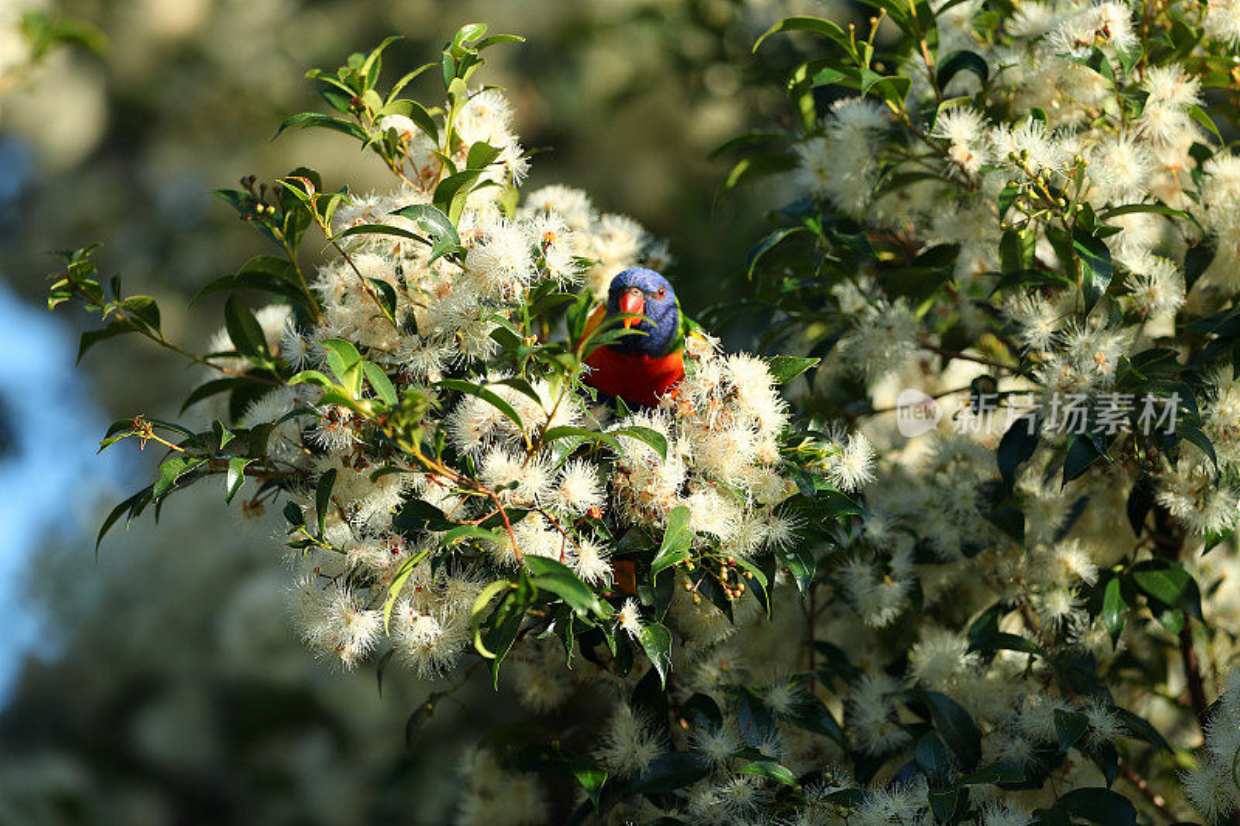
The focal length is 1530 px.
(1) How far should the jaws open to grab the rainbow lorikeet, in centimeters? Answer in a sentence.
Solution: That'd be about 6.9 centimetres.
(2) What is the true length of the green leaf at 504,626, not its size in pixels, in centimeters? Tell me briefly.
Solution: Somewhere around 6.3 centimetres.
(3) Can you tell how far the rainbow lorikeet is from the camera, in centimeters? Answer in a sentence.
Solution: That's 104.3 centimetres.
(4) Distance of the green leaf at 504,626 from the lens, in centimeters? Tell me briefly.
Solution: Looks like 93.8 centimetres.
